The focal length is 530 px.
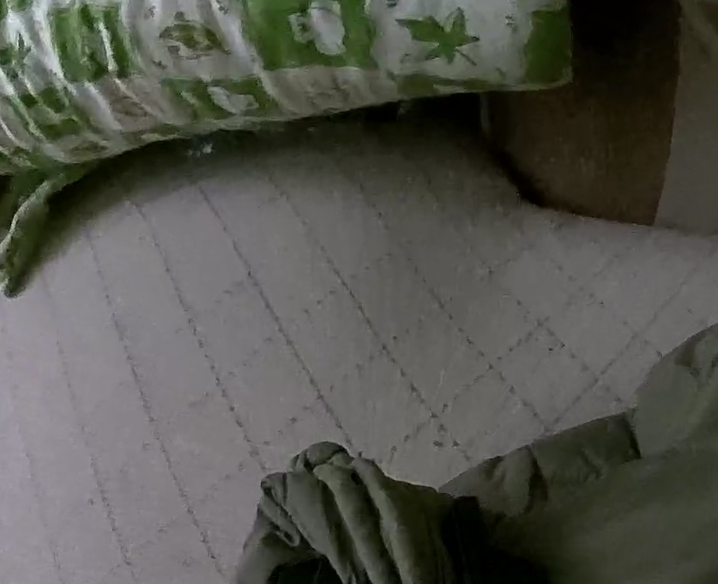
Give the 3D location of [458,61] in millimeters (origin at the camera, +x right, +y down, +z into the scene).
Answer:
(33, -81, 170)

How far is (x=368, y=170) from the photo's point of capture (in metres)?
0.282

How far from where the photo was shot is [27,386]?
225 millimetres

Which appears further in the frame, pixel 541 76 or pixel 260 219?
pixel 260 219

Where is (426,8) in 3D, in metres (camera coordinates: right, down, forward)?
(0.020, -0.093, 0.154)

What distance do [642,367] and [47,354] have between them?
0.921 feet

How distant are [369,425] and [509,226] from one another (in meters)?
0.130

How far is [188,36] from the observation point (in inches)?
6.89

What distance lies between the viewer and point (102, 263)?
26.5 cm

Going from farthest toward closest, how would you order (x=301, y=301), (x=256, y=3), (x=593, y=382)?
(x=301, y=301) → (x=593, y=382) → (x=256, y=3)

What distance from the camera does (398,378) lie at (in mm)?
206

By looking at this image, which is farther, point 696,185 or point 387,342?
point 696,185

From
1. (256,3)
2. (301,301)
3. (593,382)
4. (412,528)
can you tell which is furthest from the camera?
(301,301)

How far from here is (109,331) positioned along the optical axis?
0.236 meters

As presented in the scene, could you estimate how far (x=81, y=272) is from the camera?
264 mm

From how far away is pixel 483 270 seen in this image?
24.0 cm

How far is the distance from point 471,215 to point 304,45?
12.8 cm

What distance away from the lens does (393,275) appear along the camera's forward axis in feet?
0.781

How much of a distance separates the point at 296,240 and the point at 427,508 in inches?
6.81

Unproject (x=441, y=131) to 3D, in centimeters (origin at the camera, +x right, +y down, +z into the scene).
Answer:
(4.8, -9.7, 30.5)

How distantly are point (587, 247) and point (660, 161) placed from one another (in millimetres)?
69

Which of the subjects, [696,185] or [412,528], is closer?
[412,528]

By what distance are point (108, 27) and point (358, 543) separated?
0.200 m
